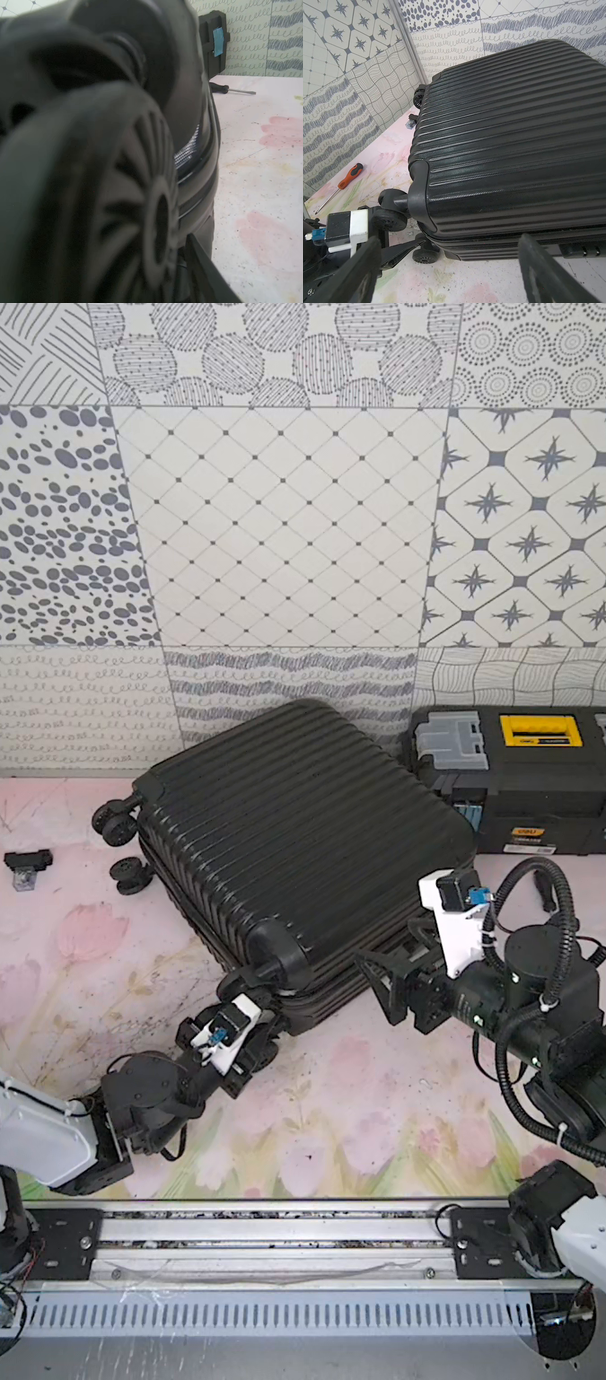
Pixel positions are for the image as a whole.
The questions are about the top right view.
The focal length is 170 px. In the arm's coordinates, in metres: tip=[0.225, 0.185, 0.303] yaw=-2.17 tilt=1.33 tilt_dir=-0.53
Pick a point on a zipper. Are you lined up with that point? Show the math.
Zipper: pixel (490, 242)
Going straight down, the gripper lands at: (469, 279)
Gap right in the picture ≈ 0.019 m
Gap up in the picture ≈ 0.056 m
Picture right, in the arm's axes = (cos(yaw), sin(yaw)) = (cos(-2.17), sin(-2.17)) = (-0.564, -0.826)
Picture up, in the arm's axes = (-sin(yaw), cos(yaw)) = (0.826, -0.564)
Move = gap right × picture right + gap up × picture up = 0.019 × (-0.564, -0.826) + 0.056 × (0.826, -0.564) = (0.036, -0.047) m
Target = tip + move = (0.225, 0.185) + (0.036, -0.047) = (0.261, 0.138) m
Length of the move = √(0.036² + (-0.047)²) = 0.059 m
Lined up (within 0.02 m)? 0.059 ≥ 0.02, so no
